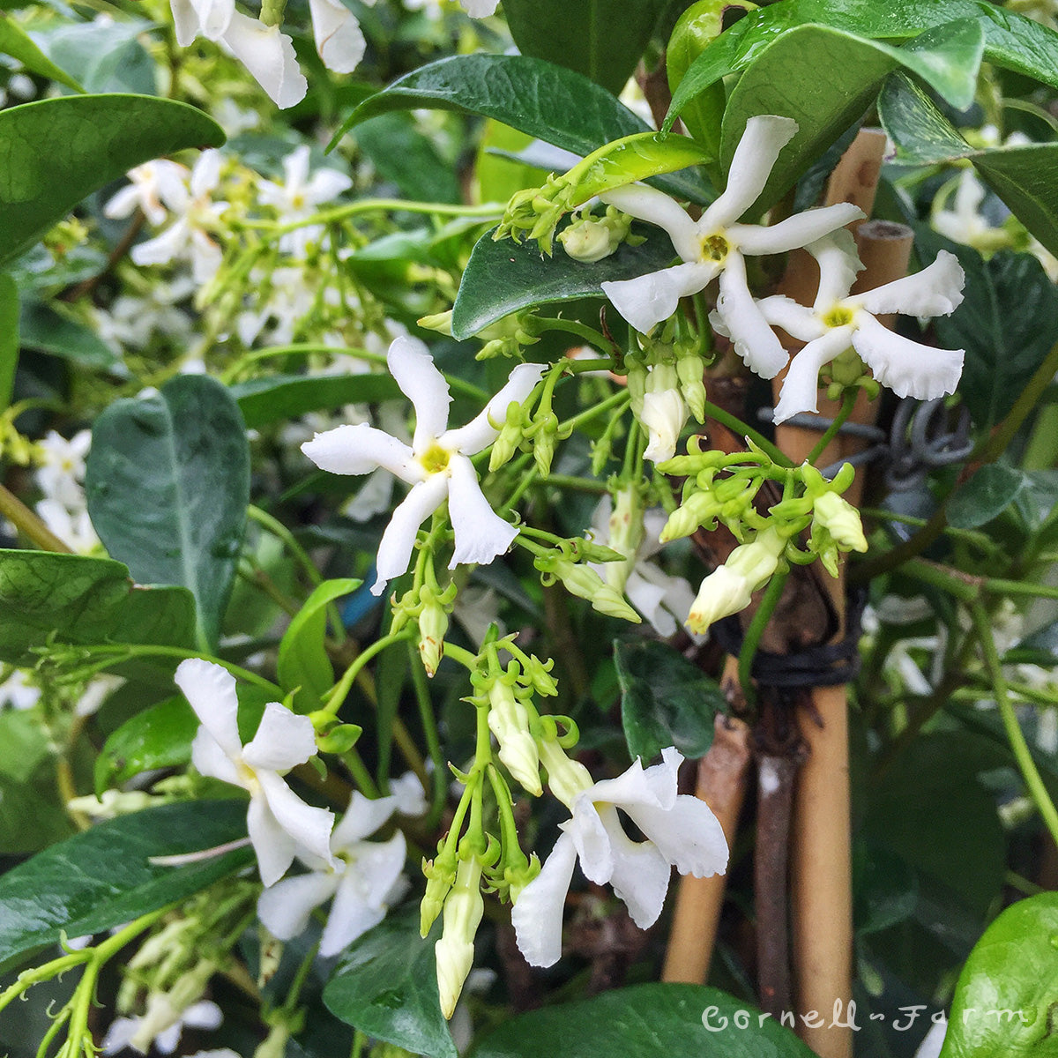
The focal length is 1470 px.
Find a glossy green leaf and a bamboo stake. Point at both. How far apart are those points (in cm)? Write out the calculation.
Glossy green leaf: at (522, 106), depth ≈ 16.5 cm
Bamboo stake: at (708, 890), depth ≈ 19.2 cm
Offset across the image ≈ 9.7 cm
Depth offset = 19.2 - 16.5 = 2.7 cm
Straight-line distance = √(offset across the image² + depth offset²) = √(9.7² + 2.7²) = 10.1 cm
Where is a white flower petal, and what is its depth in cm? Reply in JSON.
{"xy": [545, 906], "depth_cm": 15.7}
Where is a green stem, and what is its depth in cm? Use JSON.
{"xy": [758, 633], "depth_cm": 17.7}
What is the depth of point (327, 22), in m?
0.173
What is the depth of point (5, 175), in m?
0.176
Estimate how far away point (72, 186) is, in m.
0.181
